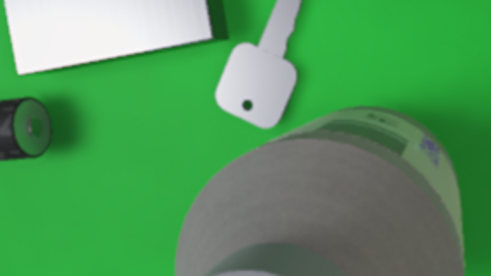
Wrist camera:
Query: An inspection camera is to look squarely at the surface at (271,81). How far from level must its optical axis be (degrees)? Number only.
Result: 90
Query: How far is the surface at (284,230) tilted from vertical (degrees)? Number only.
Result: 33
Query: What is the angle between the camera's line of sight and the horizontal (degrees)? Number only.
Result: 70
